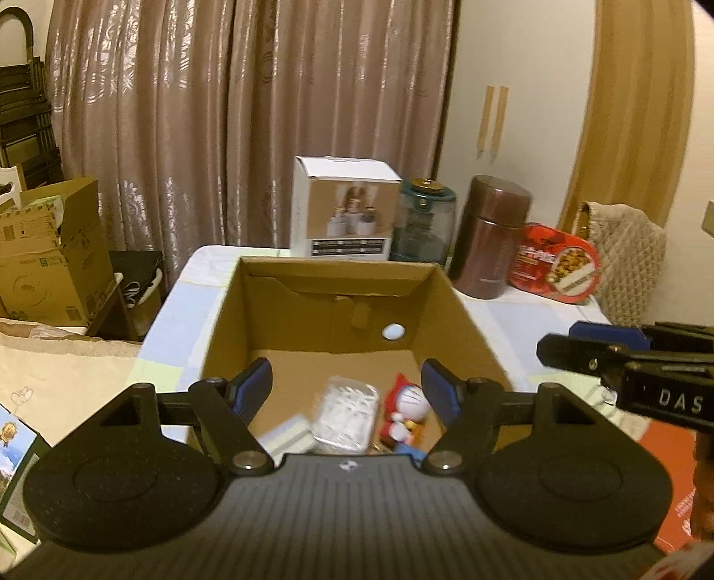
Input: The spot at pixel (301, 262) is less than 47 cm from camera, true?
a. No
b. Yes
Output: b
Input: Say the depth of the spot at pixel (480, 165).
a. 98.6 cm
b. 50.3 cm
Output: a
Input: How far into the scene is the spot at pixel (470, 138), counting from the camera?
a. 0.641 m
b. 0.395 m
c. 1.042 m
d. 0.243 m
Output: c
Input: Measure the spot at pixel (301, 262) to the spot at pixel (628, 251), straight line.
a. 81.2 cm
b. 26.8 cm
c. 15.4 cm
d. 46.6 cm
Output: a
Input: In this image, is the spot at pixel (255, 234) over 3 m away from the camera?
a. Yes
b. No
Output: b
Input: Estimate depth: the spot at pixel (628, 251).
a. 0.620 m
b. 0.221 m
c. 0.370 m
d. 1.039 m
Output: a
